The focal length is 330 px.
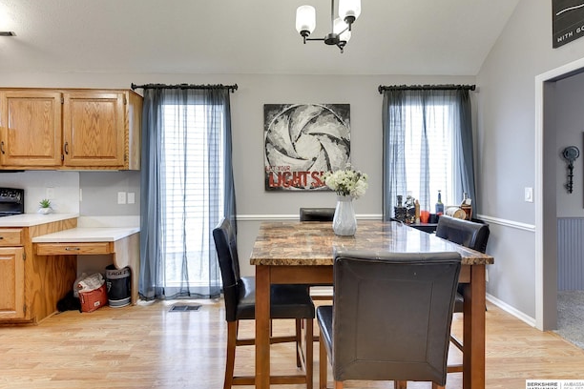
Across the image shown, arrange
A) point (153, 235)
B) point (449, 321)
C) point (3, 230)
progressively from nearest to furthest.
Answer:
point (449, 321) < point (3, 230) < point (153, 235)

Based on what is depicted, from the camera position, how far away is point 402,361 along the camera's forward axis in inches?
51.2

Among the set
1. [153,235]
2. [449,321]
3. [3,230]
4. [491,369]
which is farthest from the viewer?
[153,235]

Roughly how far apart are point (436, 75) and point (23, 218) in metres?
4.36

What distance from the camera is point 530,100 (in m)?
2.85

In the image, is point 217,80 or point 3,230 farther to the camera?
point 217,80

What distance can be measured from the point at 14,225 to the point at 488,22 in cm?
458

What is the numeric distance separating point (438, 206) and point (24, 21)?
4.33 m

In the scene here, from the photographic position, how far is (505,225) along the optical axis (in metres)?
3.20

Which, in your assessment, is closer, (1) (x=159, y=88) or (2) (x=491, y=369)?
(2) (x=491, y=369)

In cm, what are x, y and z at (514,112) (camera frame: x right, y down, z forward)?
(203, -75, 305)

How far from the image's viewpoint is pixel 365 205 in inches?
144

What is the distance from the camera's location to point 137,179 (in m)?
3.55

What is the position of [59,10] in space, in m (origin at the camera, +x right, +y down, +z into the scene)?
(-2.04, -1.61, 2.91)

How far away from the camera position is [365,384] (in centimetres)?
207

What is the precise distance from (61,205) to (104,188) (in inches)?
18.8

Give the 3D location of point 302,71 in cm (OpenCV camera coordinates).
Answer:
(12, -132, 355)

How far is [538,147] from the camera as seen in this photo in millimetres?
2738

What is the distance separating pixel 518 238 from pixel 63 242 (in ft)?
13.2

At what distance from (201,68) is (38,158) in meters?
1.79

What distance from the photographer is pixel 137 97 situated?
340 centimetres

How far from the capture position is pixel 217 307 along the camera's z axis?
3.28 m
